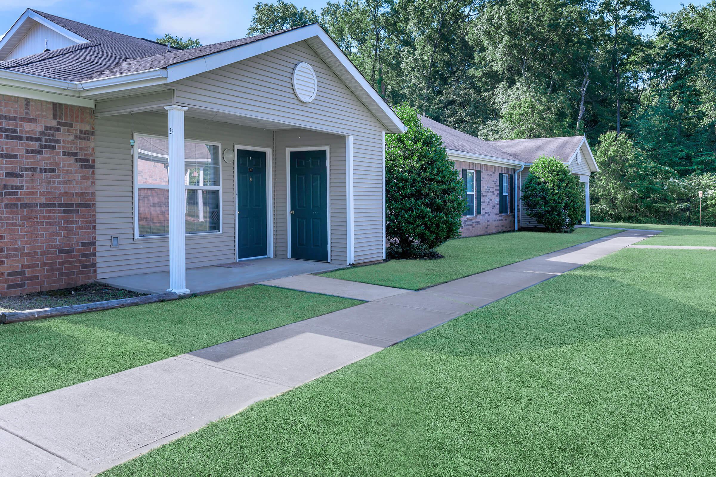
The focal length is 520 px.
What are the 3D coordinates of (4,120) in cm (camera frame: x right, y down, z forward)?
(-457, -152, 677)

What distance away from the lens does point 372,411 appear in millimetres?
3418

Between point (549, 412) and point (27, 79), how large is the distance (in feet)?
23.0

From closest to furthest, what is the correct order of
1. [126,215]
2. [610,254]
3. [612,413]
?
1. [612,413]
2. [126,215]
3. [610,254]

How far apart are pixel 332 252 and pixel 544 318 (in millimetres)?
5384

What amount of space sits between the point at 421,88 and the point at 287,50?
3206 cm

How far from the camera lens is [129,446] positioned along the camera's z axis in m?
2.96

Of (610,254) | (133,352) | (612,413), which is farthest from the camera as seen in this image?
(610,254)

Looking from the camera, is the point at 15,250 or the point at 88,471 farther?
the point at 15,250

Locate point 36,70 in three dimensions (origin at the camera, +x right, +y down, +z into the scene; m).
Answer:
(-4.49, -2.35, 7.32)

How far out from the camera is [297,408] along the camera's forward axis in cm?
347

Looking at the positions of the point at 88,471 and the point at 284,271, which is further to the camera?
the point at 284,271

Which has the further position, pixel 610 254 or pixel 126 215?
pixel 610 254

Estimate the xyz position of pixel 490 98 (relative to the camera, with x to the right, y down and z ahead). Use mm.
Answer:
(9769, -10341, 38594)

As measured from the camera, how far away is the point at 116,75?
6797mm

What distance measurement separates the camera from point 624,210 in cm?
2911

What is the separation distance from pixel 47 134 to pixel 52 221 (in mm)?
1202

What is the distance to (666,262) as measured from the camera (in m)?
10.8

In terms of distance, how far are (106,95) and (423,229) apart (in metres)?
6.65

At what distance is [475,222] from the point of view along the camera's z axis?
1897 cm

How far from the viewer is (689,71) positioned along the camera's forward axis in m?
35.9

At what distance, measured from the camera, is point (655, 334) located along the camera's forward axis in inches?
205

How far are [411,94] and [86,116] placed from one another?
111 feet
